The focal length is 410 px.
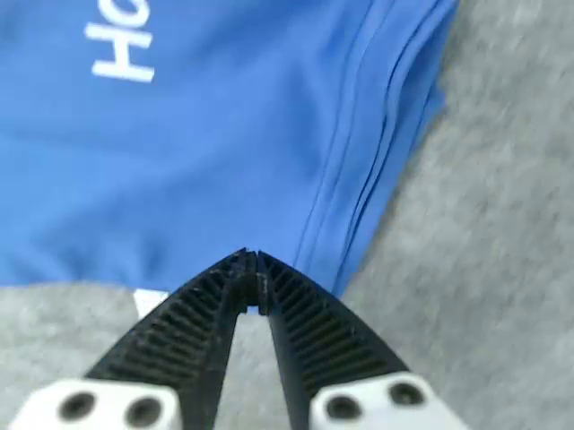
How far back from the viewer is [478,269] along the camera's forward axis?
0.19 metres

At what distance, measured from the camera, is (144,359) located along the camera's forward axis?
0.09 meters

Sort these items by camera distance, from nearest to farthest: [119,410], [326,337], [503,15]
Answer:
[119,410], [326,337], [503,15]

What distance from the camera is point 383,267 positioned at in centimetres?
19.3

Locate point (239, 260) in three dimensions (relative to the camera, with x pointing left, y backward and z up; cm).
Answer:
(1.4, -13.0, -1.6)

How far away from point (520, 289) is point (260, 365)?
0.14 metres

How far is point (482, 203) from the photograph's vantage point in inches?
6.93

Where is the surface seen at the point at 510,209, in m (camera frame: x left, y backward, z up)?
(-0.098, -0.176, 0.001)

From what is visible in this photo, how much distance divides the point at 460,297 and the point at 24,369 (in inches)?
9.69

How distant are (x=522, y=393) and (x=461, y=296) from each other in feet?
0.27

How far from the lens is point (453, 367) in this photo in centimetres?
22.0

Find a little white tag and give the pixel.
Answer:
(148, 302)

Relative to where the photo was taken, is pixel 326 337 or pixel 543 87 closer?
pixel 326 337

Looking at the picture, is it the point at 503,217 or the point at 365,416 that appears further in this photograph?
the point at 503,217

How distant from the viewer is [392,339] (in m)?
0.21

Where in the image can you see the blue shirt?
(207, 152)

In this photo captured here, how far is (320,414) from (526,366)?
196mm

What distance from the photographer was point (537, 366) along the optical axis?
216 millimetres

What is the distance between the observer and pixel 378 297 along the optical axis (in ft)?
0.66
